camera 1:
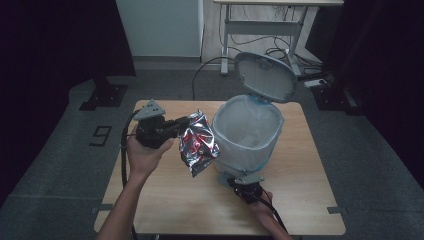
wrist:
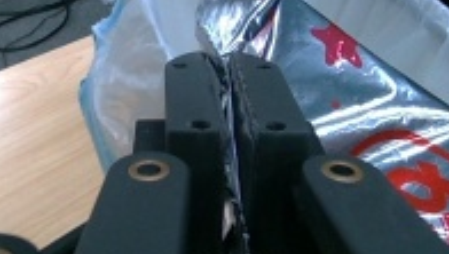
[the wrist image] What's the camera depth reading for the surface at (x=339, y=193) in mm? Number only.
72

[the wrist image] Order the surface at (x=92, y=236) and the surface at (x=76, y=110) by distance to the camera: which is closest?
surface at (x=92, y=236)

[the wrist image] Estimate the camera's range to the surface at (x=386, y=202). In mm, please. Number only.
71

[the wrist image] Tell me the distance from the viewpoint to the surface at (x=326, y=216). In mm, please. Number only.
69

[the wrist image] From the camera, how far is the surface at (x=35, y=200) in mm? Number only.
444

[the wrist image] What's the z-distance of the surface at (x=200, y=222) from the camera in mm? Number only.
90

